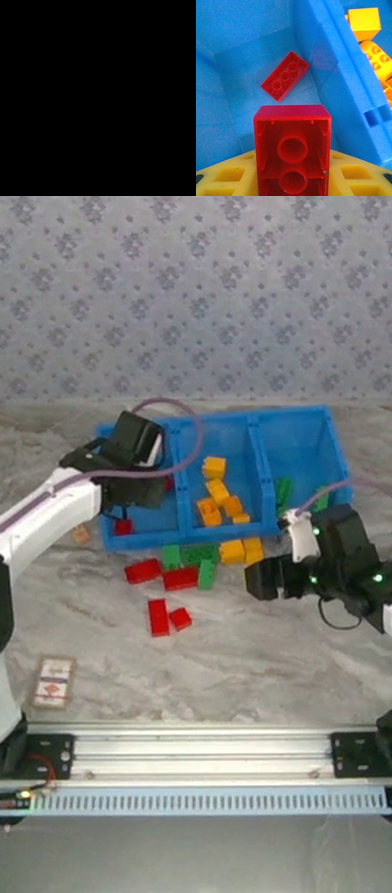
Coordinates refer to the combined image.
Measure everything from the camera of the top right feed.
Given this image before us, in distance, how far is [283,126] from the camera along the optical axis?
74mm

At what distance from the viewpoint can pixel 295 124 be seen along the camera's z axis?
0.240 feet

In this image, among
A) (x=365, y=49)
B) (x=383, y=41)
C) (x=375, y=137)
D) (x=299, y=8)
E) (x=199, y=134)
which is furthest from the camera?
(x=383, y=41)

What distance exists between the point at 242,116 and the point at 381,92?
0.177m

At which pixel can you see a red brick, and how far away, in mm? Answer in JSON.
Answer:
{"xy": [292, 151], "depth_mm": 73}

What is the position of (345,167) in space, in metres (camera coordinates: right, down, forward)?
(0.022, 0.030, 0.070)

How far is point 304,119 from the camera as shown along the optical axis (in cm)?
6.6

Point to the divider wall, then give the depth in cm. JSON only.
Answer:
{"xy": [345, 81], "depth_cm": 12.1}

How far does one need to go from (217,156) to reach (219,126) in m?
0.038

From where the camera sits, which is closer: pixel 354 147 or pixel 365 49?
pixel 354 147

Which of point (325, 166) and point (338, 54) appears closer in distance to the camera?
point (325, 166)

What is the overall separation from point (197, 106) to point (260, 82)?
3.78 inches

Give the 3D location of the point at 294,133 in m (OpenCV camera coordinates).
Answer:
(0.000, 0.015, 0.068)

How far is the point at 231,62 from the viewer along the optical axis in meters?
0.237

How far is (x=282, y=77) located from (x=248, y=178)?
164 mm

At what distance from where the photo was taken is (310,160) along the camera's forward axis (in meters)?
0.076

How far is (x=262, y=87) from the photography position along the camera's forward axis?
0.699 feet

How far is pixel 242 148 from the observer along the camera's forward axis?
219mm

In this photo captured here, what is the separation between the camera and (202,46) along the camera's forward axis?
21.1cm
